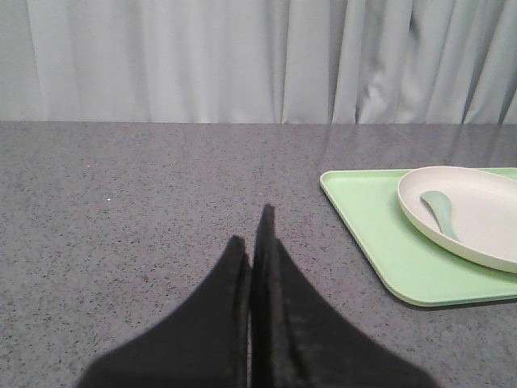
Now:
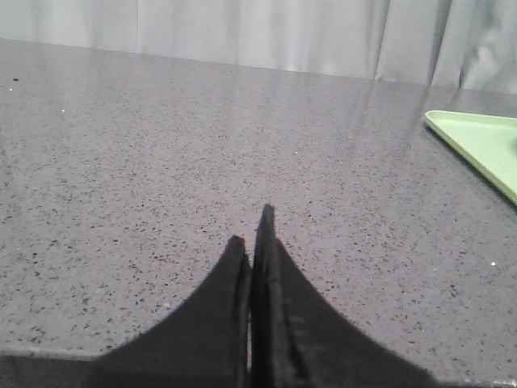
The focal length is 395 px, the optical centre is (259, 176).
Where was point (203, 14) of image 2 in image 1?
[109, 77]
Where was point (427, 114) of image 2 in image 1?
[321, 177]
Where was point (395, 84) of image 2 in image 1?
[300, 127]
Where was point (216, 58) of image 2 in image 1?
[127, 116]
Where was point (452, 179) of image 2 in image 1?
[337, 260]
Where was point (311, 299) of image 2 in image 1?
on the gripper
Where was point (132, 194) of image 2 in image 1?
[47, 345]
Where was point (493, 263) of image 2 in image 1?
hidden
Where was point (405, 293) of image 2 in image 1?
out of view
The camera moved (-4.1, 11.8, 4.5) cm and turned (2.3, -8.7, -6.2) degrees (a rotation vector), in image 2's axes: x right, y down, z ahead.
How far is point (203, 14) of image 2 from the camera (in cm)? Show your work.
Match in image 1: (109, 77)
Lens distortion: small
Corrected for the turn = (109, 77) rotated by (-2.3, 8.7, 6.2) degrees = (185, 86)
Shift in y = 86 - 14 = 72 px
Pixels from centre = 86 - 176 = -90 px
Depth = (focal length × move down - pixels from centre × move ahead) / shift = (395 × 11.8 - (-90) × 4.5) / 72 = (4661 - (-405)) / 72 = 5066 / 72 = 70.4 cm
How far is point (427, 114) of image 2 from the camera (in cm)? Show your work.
Match in image 1: (321, 177)
Lens distortion: small
Corrected for the turn = (321, 177) rotated by (-2.3, 8.7, 6.2) degrees = (383, 203)
Shift in y = 203 - 114 = 89 px
Pixels from centre = 203 - 176 = 27 px
Depth = (focal length × move down - pixels from centre × move ahead) / shift = (395 × 11.8 - 27 × 4.5) / 89 = (4661 - 121.5) / 89 = 4539.5 / 89 = 51.0 cm
